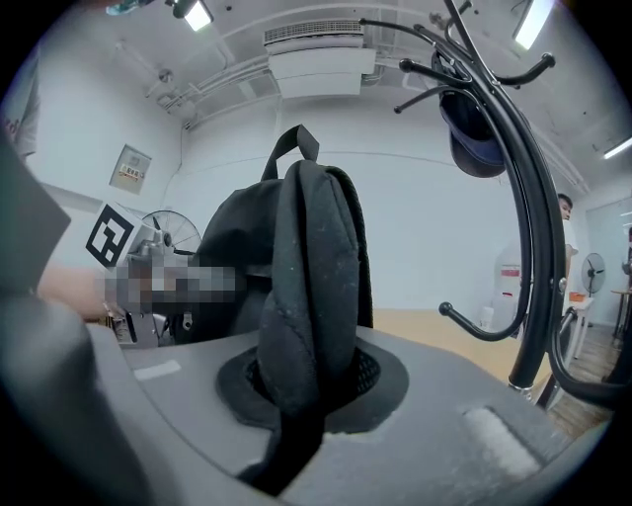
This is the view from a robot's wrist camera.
[request] Tell me which of the spot at pixel x=413, y=322 and the spot at pixel x=385, y=272 is more distant from the lens. Answer in a sentence.
[reply] Between the spot at pixel x=385, y=272 and the spot at pixel x=413, y=322, the one that lies farther from the camera is the spot at pixel x=385, y=272.
[request] More than 200cm between the camera and the spot at pixel x=372, y=236?
[reply] no
[request] Could you work out the distance between the spot at pixel x=355, y=110 and the spot at pixel x=372, y=236? Answer in a sentence.
[reply] The Euclidean distance from the spot at pixel x=355, y=110 to the spot at pixel x=372, y=236 measures 144.9cm.
[request] How far is the spot at pixel x=413, y=322 away from the spot at pixel x=385, y=272? Answer in a sentence.
[reply] distance from the spot at pixel x=413, y=322 to the spot at pixel x=385, y=272 is roughly 43.6cm
[request] How far is the spot at pixel x=381, y=194 from where the picture was taken? Answer in a sentence.
[reply] Measured from the camera, the spot at pixel x=381, y=194 is 117.5cm away.
[request] The spot at pixel x=369, y=126 — depth? Answer in a sentence.
[reply] From where the picture was taken, the spot at pixel x=369, y=126 is about 124.3cm away.
[request] Are the camera and the spot at pixel x=392, y=253 separated by more than 58cm?
[reply] yes
